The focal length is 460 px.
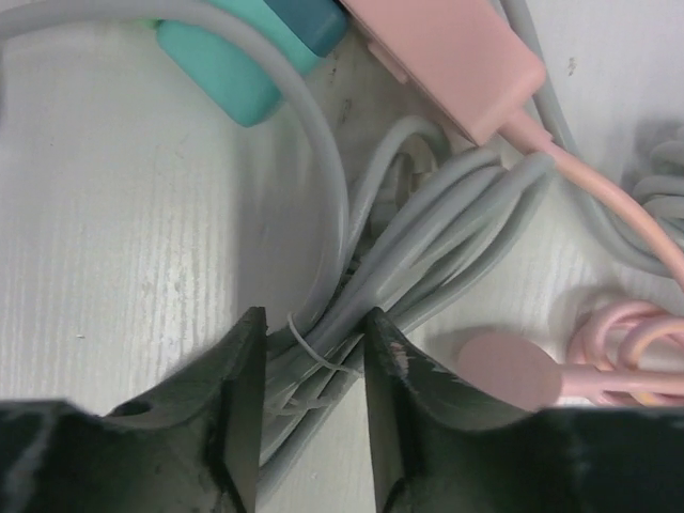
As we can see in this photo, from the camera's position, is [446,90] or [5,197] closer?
[446,90]

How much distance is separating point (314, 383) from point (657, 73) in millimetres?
180

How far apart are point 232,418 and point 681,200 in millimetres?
163

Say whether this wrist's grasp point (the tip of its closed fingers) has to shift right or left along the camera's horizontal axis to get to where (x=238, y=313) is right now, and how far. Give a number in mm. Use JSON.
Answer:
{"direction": "left", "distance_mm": 30}

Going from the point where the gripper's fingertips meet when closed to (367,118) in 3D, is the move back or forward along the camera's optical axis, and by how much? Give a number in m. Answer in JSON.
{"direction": "forward", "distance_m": 0.021}

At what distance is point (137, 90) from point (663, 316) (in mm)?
211

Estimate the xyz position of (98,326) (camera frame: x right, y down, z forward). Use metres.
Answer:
(-0.089, 0.026, 0.164)

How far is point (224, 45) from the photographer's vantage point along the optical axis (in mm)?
136

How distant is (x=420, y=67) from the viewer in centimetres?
13.0

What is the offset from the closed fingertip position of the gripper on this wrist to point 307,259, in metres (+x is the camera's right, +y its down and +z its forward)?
(-0.005, -0.018, 0.024)

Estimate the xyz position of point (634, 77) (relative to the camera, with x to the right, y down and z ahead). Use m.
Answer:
(0.115, -0.071, 0.186)

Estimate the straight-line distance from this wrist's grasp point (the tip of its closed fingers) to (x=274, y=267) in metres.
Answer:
0.032

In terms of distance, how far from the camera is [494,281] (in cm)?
18.5

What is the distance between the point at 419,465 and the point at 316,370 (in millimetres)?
77

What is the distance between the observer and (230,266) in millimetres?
169

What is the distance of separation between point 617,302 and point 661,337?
0.80 inches

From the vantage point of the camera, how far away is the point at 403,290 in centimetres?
14.4

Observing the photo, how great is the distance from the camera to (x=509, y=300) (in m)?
0.187

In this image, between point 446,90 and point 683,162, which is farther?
point 683,162

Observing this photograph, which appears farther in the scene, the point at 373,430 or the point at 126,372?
the point at 126,372

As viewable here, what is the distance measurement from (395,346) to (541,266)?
106 mm

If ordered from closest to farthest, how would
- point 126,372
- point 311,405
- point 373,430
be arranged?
point 373,430
point 311,405
point 126,372

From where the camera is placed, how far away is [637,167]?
19.0cm

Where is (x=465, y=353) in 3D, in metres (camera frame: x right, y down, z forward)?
(0.047, 0.037, 0.179)

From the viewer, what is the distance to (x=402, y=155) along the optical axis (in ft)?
0.516

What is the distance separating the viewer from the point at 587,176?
14.9 centimetres

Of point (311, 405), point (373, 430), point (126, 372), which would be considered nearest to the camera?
point (373, 430)
